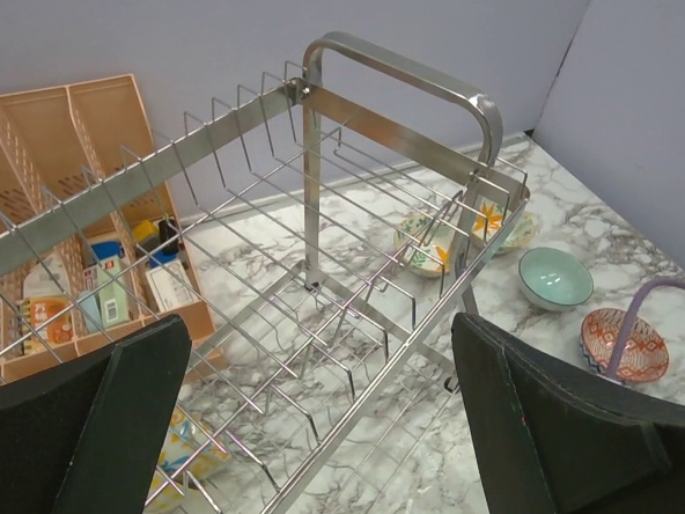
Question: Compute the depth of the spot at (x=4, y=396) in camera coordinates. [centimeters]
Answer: around 8.2 cm

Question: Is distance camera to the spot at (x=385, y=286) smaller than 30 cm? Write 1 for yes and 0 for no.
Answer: 0

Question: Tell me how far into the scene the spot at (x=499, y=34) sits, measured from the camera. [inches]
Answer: around 32.9 in

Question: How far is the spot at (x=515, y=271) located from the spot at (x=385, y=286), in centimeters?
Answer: around 23.3 cm

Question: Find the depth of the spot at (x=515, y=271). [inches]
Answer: around 30.6 in

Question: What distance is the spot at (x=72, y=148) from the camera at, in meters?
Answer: around 0.642 m

